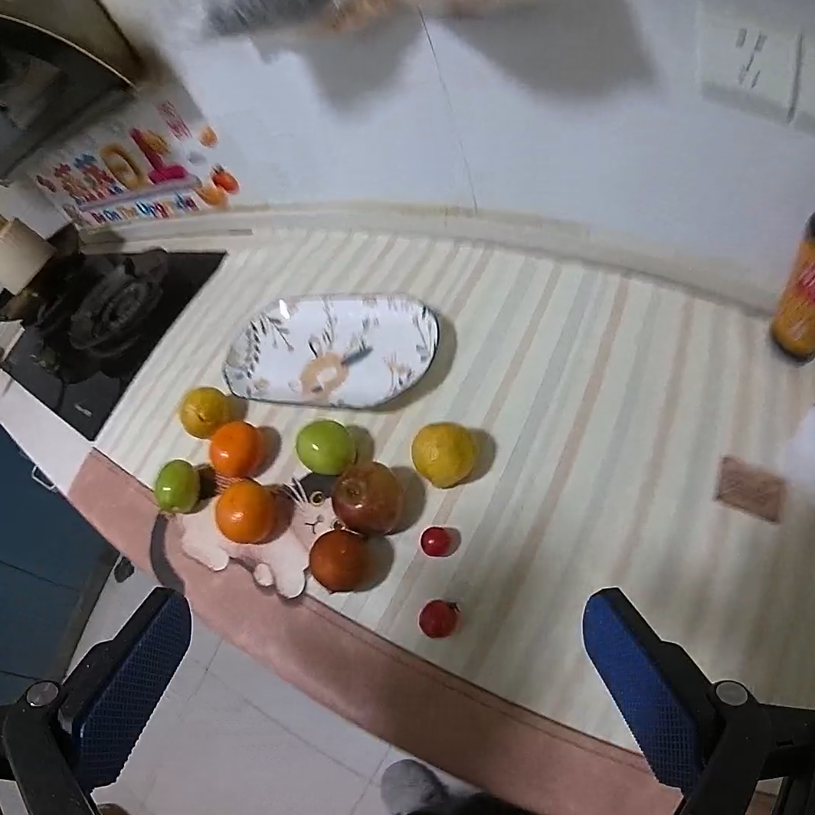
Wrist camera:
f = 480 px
Input: check: width of the dark red fruit located at [340, 559] < 0.9 inches? (yes/no)
Output: no
Input: Test: the red apple located at [368, 495] width greater than 4.1 inches? (yes/no)
Output: no
Input: If I drew a straight line from the dark red fruit located at [340, 559] to the cream striped cloth located at [582, 412], how long would it be? Round it.
Output: 10 inches
Input: What's the depth of the black stove located at [112, 320] in this frame? Round it.
Output: 30 inches
Input: The cream striped cloth located at [582, 412] or the patterned oval plate located at [335, 348]: which one is farther away from the camera?
Output: the patterned oval plate
